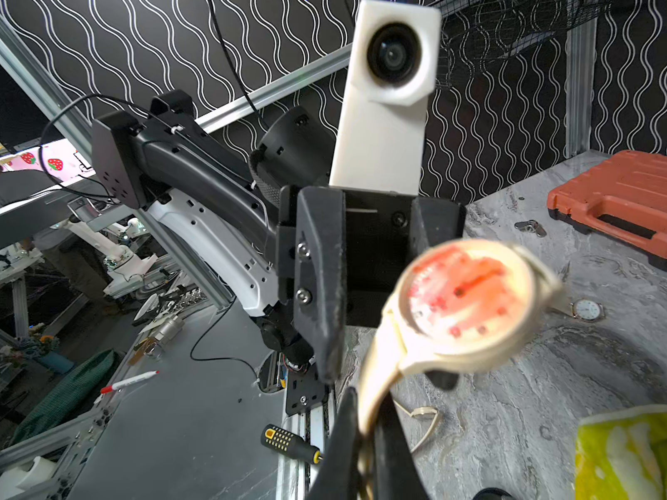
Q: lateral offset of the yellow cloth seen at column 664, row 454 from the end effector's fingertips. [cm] 27.7 cm right.
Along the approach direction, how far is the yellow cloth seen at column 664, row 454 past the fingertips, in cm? I'd say 9.3 cm.
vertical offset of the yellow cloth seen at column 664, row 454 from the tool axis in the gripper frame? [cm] Move the gripper 19.3 cm down.
